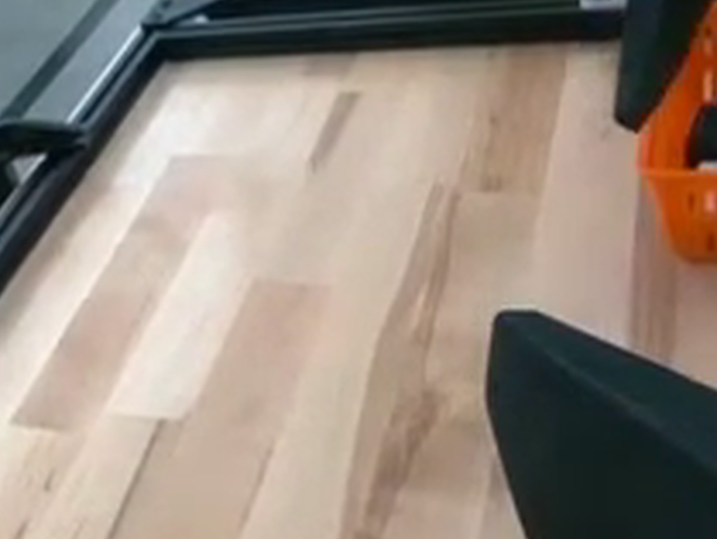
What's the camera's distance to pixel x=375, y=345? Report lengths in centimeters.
52.1 centimeters
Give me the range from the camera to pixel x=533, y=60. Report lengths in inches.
27.3 inches
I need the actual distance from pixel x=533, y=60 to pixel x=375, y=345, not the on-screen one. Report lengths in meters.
0.253 meters
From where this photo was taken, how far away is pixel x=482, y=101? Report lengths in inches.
26.3 inches
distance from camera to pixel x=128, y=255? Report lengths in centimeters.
60.0 centimeters
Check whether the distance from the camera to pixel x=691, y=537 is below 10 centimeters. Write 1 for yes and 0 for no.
1
